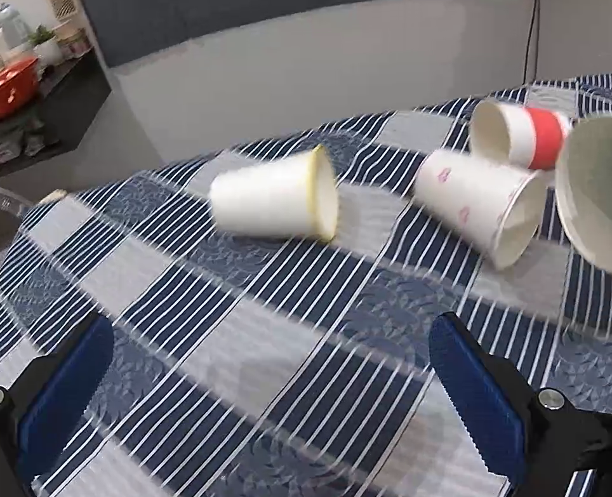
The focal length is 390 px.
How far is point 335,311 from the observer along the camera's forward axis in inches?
10.73

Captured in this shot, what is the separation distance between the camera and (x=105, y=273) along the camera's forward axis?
0.328m

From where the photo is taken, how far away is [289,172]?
27.9 cm

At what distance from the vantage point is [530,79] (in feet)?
3.314

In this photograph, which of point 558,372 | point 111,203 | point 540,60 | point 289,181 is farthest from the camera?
point 540,60

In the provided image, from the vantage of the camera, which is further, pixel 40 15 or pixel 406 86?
pixel 406 86

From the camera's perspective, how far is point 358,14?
32.78 inches

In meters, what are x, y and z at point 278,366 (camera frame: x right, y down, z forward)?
(-0.017, 0.078, 0.250)

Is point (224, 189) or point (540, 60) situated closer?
point (224, 189)

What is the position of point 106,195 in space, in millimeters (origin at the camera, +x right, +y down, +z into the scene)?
(-234, -59, 415)

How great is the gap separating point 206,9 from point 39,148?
0.506 meters

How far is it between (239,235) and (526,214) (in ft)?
0.769

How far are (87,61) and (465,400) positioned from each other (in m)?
0.997

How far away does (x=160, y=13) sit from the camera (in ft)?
2.479

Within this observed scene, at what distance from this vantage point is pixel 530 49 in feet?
3.067

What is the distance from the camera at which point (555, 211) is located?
0.297 meters

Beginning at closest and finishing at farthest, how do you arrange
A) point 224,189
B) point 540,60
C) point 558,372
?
point 558,372 → point 224,189 → point 540,60

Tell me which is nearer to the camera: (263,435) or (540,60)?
(263,435)

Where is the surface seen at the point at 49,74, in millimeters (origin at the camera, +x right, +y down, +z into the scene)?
(-587, -389, 689)

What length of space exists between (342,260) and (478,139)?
180mm

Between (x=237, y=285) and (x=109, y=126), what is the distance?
0.898 metres

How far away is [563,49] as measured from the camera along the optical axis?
0.823m

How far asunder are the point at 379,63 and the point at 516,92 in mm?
589
